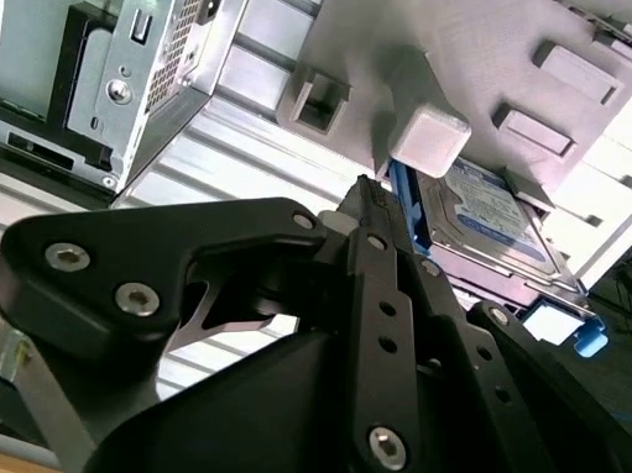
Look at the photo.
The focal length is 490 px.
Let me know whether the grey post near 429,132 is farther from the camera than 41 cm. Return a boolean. false
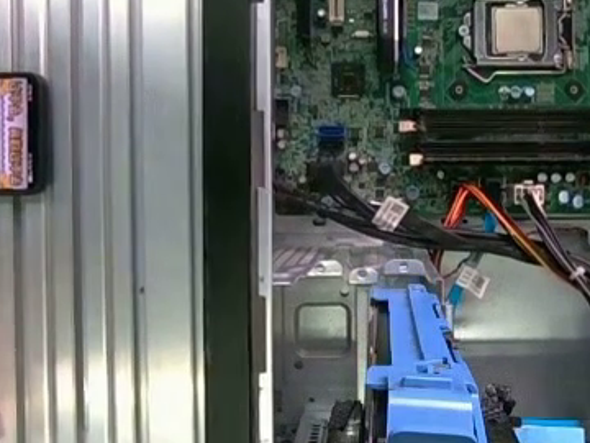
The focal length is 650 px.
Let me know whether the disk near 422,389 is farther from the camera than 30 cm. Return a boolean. false
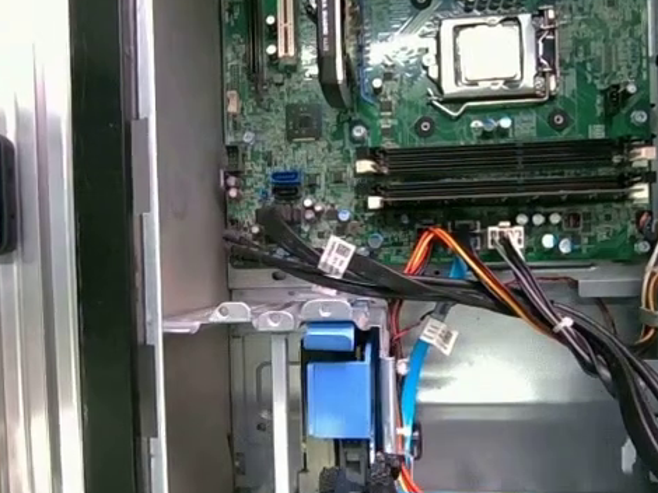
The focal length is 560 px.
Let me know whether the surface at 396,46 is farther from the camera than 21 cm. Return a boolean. true
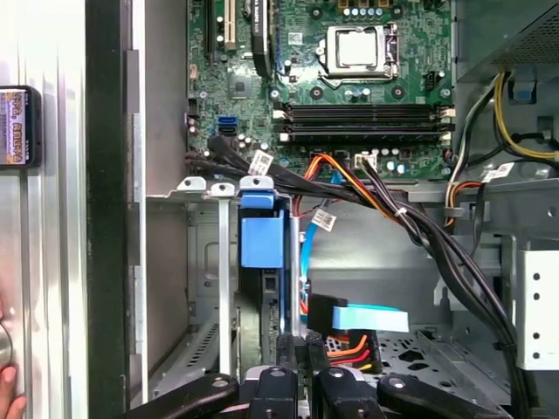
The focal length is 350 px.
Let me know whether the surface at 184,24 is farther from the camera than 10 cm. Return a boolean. true
